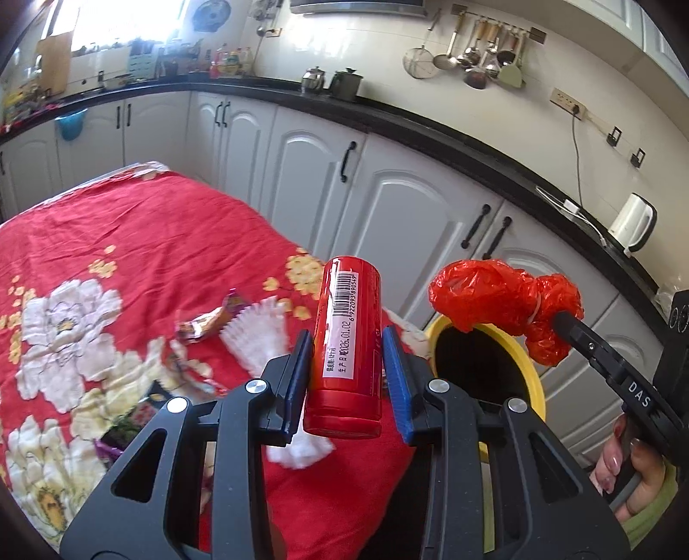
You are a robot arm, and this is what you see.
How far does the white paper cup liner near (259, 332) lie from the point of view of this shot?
21.3 centimeters
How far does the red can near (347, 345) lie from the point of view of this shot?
10.7 centimeters
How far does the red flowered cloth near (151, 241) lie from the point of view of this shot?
28.5 centimeters
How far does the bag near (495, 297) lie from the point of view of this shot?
16.4 centimeters
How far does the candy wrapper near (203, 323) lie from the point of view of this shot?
22.1 centimeters
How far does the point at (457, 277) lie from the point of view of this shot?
17.4 centimeters
